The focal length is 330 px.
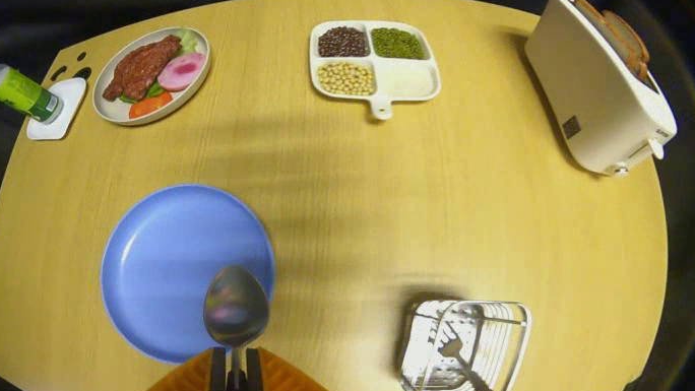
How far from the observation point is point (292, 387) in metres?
0.097

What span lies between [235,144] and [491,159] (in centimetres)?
30.1

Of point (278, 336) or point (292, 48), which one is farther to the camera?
point (292, 48)

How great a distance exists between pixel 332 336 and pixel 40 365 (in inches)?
16.68

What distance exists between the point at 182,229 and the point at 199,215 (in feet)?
0.087

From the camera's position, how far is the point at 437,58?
16.67 inches

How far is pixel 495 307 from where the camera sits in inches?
11.01

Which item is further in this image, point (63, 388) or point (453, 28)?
point (453, 28)

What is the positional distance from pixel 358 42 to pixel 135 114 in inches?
13.27

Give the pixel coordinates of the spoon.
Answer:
(236, 307)

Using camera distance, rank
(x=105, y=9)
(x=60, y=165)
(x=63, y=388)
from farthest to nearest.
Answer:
(x=105, y=9) > (x=60, y=165) > (x=63, y=388)

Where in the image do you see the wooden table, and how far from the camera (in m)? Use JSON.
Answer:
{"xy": [394, 202], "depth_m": 0.342}

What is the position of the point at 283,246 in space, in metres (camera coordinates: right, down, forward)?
(-0.063, 0.059, 0.328)

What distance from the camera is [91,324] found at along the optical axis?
0.943 ft

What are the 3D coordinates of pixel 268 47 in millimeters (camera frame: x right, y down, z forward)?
(-100, -258, 448)

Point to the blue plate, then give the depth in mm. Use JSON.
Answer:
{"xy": [177, 267], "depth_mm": 313}

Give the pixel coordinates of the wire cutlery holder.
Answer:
[462,353]

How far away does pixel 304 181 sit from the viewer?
0.356 meters

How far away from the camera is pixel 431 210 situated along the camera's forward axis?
0.337 meters

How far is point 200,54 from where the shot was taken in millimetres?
433

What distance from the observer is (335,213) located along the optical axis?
13.39 inches
